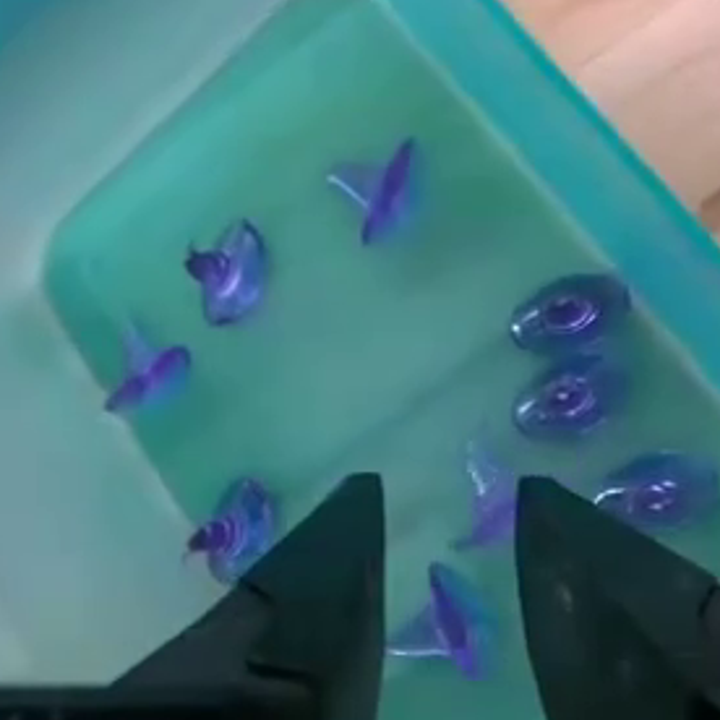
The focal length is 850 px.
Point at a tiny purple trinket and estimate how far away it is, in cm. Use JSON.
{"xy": [225, 267], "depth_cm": 19.4}
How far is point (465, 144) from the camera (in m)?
0.179
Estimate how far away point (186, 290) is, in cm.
19.8
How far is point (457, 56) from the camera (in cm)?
17.7
